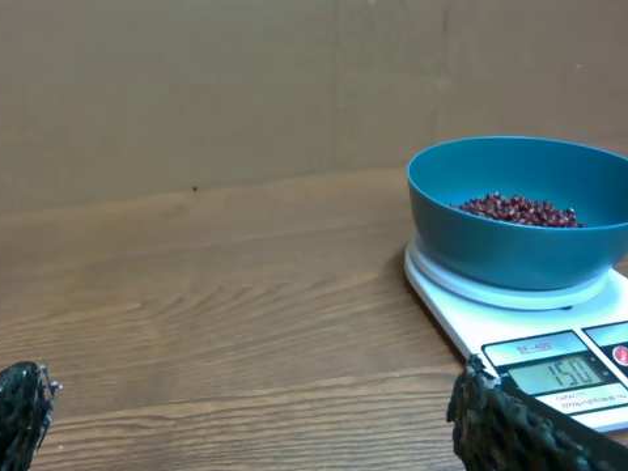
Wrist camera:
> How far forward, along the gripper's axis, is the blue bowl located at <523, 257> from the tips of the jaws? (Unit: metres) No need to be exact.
Approx. 0.17 m.
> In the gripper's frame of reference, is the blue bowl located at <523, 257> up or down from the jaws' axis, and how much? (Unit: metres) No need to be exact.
The up/down offset of the blue bowl located at <523, 257> from the tool axis, in the tool frame, is 0.06 m down.
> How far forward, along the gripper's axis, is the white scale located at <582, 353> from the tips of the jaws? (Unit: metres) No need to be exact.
Approx. 0.14 m.
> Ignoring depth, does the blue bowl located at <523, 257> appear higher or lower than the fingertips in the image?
In the image, the blue bowl located at <523, 257> appears higher than the fingertips.
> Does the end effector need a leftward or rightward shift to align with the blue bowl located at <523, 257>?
The blue bowl located at <523, 257>? right.
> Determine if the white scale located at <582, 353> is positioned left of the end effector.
No
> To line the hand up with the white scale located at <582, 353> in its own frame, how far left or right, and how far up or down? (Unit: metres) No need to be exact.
The gripper should go 0.21 m right and 0.12 m down.
